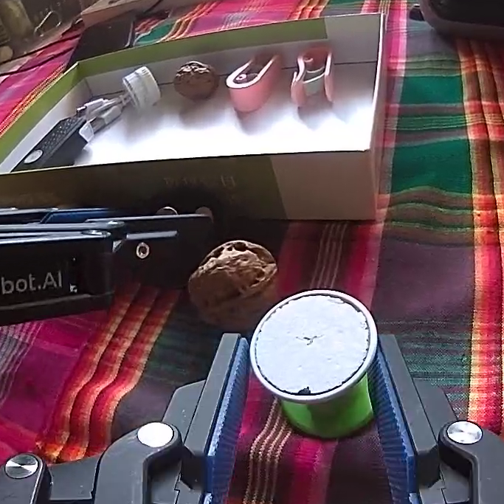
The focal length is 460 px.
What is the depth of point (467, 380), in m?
0.130
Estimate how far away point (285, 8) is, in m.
0.401
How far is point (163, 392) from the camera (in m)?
0.147
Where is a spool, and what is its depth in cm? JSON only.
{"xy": [313, 349], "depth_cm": 11.7}
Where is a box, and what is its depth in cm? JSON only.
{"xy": [308, 162], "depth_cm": 16.6}
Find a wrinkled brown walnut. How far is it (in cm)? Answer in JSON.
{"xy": [231, 289], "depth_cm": 14.6}
